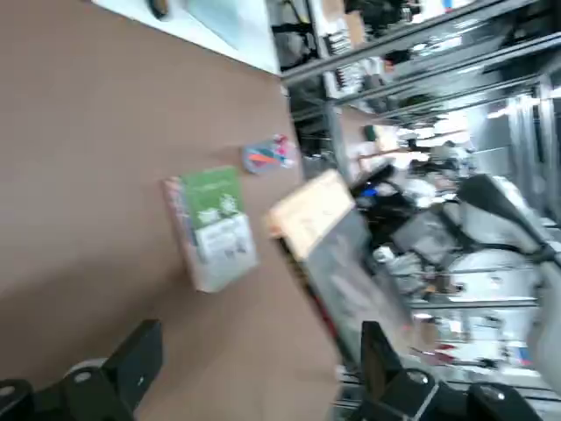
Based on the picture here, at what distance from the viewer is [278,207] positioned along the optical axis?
292 mm

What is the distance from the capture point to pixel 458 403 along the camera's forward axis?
0.09m

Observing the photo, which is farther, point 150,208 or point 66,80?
point 150,208

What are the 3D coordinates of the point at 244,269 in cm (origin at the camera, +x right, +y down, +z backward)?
(-8.4, 12.2, -76.8)

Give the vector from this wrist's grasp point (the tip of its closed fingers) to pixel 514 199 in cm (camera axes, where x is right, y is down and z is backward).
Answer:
(28.7, -7.0, -24.7)

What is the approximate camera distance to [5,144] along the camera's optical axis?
424mm

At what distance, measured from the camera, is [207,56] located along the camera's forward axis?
83.7 centimetres

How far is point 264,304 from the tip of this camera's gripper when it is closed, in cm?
77.4

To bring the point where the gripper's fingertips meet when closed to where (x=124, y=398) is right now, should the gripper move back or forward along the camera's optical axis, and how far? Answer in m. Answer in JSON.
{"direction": "back", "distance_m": 0.049}

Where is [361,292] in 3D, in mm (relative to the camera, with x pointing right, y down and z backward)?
(78, 75, -332)

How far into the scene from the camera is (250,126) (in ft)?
3.21

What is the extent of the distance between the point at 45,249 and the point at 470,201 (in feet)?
1.80

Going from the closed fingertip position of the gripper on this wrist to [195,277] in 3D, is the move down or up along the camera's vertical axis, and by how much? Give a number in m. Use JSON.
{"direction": "down", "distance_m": 0.075}

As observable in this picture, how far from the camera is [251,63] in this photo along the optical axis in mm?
1039

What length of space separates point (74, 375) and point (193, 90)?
0.77 m

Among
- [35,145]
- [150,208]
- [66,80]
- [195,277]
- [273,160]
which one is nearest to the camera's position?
[35,145]

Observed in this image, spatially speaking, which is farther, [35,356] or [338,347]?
[35,356]

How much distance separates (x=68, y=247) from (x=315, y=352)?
0.89 m

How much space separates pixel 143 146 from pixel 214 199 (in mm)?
173

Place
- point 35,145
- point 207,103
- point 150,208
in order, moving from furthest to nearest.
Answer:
point 207,103 > point 150,208 > point 35,145

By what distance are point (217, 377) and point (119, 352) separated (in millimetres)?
667

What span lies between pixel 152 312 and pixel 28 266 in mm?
212

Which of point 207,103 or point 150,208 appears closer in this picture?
point 150,208

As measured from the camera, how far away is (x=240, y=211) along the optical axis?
783 mm

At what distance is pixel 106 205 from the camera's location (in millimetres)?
537

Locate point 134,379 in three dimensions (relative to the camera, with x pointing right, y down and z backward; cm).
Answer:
(-5.0, 5.6, -11.5)

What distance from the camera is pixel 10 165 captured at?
425 millimetres
